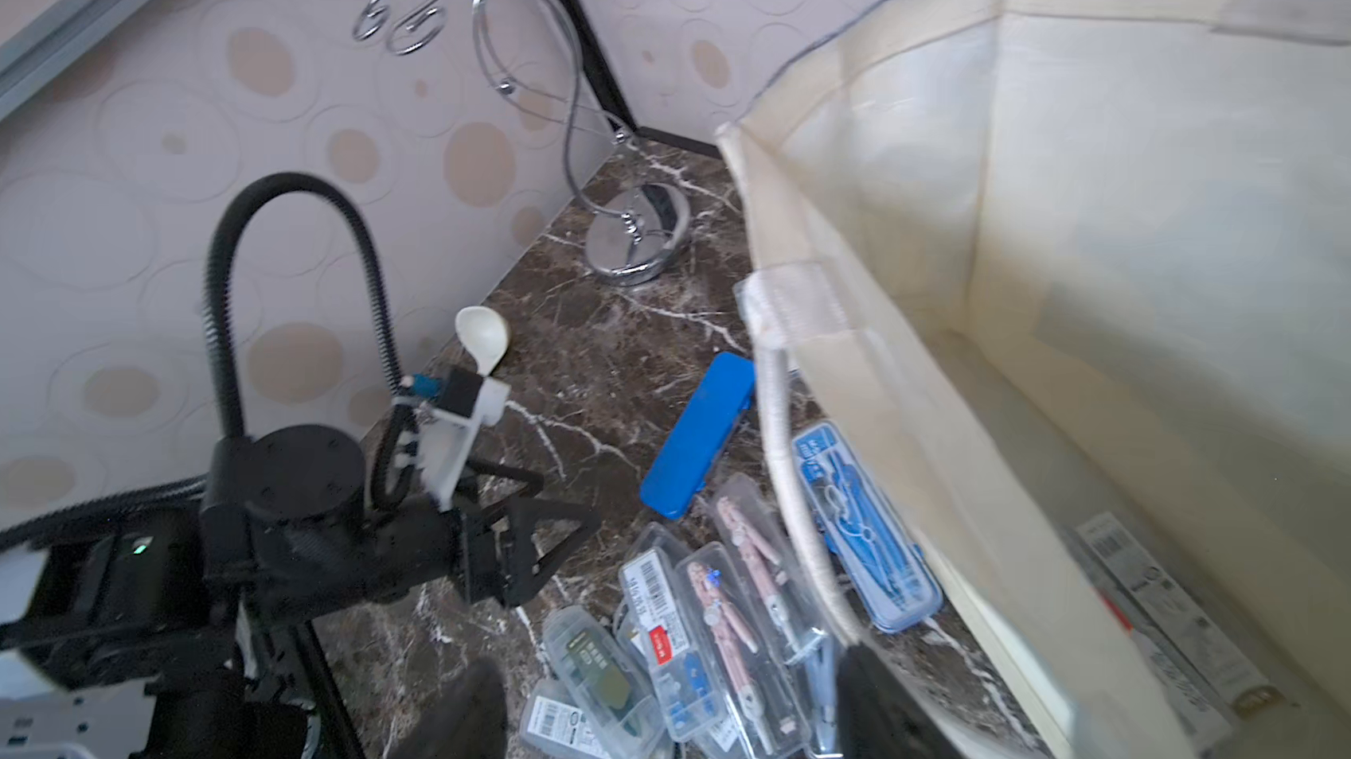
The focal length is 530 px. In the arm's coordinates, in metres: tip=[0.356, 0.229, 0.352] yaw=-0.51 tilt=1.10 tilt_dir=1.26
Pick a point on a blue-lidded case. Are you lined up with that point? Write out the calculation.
Blue-lidded case: pixel (891, 578)
Spot straight below the gripper: (849, 743)
Gap right in the picture: about 0.045 m
Gap up in the picture: about 0.093 m
Picture right, in the arm's axes = (cos(yaw), sin(yaw)) = (cos(-0.51), sin(-0.51)) = (0.873, -0.488)
Picture up, in the arm's axes = (-sin(yaw), cos(yaw)) = (0.488, 0.873)
Move = gap right * picture right + gap up * picture up = 0.045 * (0.873, -0.488) + 0.093 * (0.488, 0.873) = (0.085, 0.059) m
Target = tip + move = (0.356, 0.229) + (0.085, 0.059) = (0.441, 0.288) m
Distance to move = sqrt(0.085^2 + 0.059^2) = 0.103 m
Lined up (within 0.02 m)? 0.103 >= 0.02, so no
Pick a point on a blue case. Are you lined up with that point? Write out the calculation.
Blue case: pixel (721, 398)
Spot straight below the gripper: (849, 743)
Gap right in the picture: about -0.072 m
Gap up in the picture: about 0.255 m
Picture right, in the arm's axes = (cos(yaw), sin(yaw)) = (cos(-0.51), sin(-0.51)) = (0.873, -0.488)
Picture up, in the arm's axes = (-sin(yaw), cos(yaw)) = (0.488, 0.873)
Move = gap right * picture right + gap up * picture up = -0.072 * (0.873, -0.488) + 0.255 * (0.488, 0.873) = (0.062, 0.258) m
Target = tip + move = (0.356, 0.229) + (0.062, 0.258) = (0.418, 0.487) m
Distance to move = sqrt(0.062^2 + 0.258^2) = 0.265 m
Lined up (within 0.02 m)? 0.265 >= 0.02, so no
